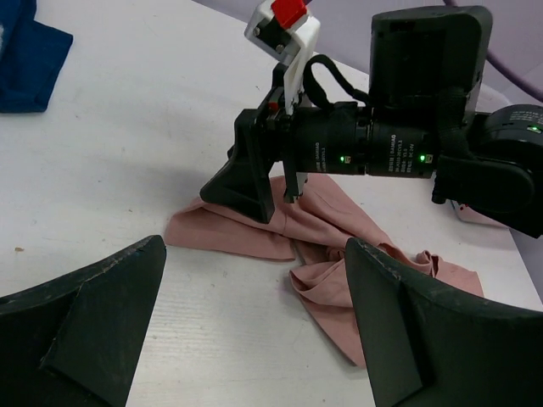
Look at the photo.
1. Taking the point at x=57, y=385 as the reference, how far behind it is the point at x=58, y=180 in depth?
27 centimeters
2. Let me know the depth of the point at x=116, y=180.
38 centimeters
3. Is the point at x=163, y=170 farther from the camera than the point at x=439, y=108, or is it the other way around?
The point at x=163, y=170
